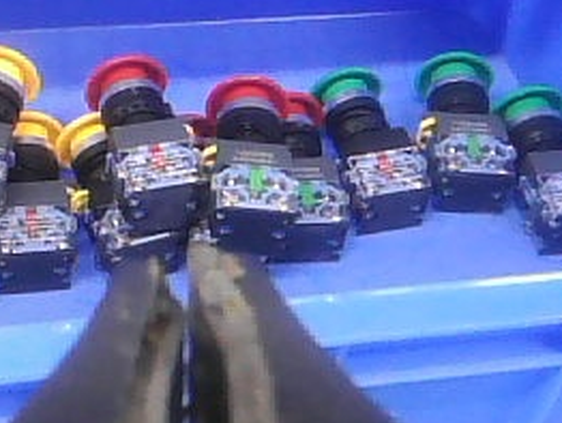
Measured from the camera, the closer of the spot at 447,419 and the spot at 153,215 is the spot at 447,419.
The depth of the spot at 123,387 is 9.1 cm.
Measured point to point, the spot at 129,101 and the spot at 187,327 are 34.8 cm apart.
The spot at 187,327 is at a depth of 11.6 cm.
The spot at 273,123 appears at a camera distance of 46.2 cm.
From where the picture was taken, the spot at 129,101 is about 45.5 cm away.
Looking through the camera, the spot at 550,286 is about 27.9 cm away.
